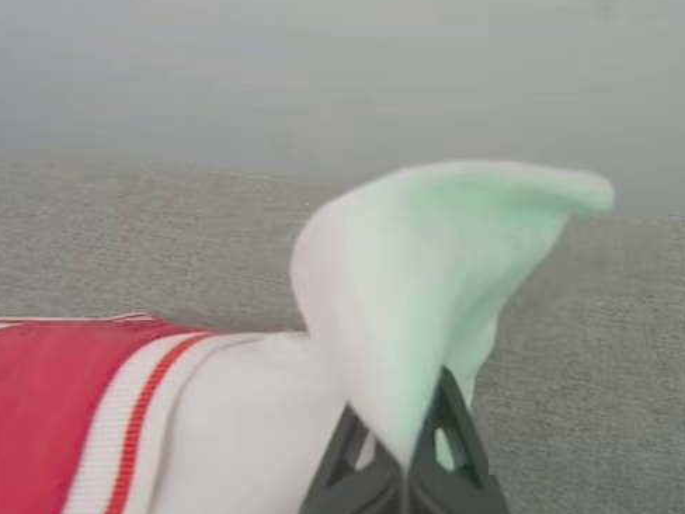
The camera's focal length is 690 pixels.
- Which has the larger distance to the camera, the spot at [616, 136] or the spot at [656, 13]? Reply in plain English.
- The farther one is the spot at [616, 136].
- How far does the spot at [379, 132] lie from the point of view of this shot? Reply in plain English.
- Looks like 432 millimeters.
- Give me the range from the camera to the spot at [654, 101]. Reply in plain English.
- 379 millimeters.
- I want to know how far the spot at [247, 291] is from the camera. Reply in plain English.
- Approximately 261 millimeters.
- distance from camera to the spot at [644, 437]? Reply in plain English.
- Approximately 211 millimeters.
